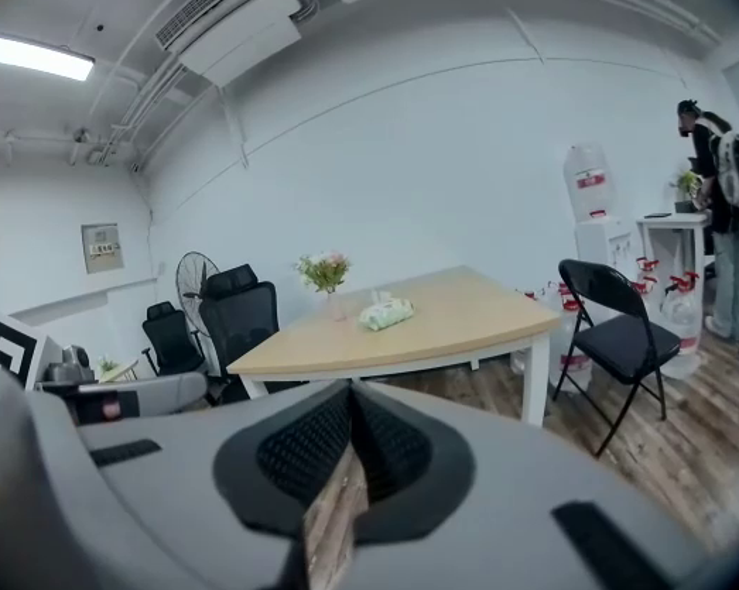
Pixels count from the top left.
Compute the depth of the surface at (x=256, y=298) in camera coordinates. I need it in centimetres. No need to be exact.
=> 129
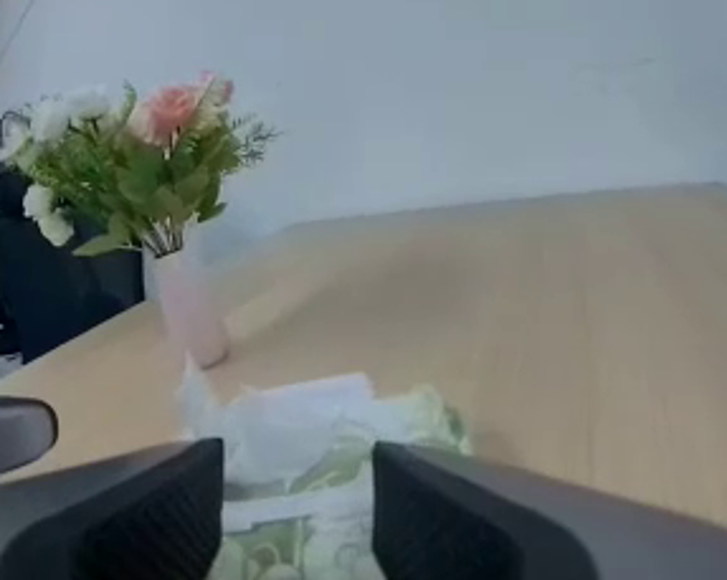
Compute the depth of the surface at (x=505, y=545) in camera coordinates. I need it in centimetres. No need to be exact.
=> 5
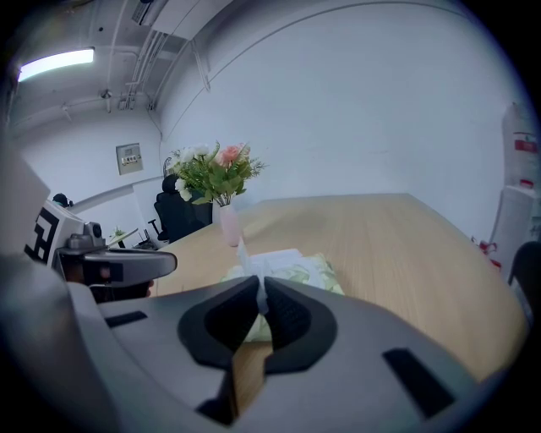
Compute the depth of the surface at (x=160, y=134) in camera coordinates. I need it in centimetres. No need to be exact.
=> 194
